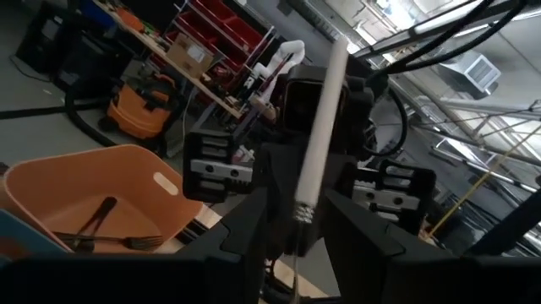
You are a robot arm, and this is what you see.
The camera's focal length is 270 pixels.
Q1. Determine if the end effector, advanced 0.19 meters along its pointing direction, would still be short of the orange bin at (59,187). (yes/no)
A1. Yes.

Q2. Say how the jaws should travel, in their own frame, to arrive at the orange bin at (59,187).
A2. Left by 32.7 centimeters, then down by 12.7 centimeters, then forward by 26.4 centimeters.

